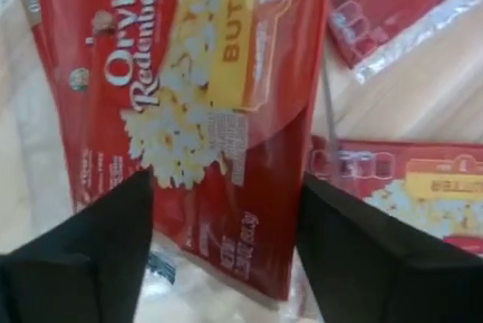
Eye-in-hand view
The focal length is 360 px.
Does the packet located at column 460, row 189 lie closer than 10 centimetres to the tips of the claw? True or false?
False

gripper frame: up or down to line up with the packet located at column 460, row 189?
Down

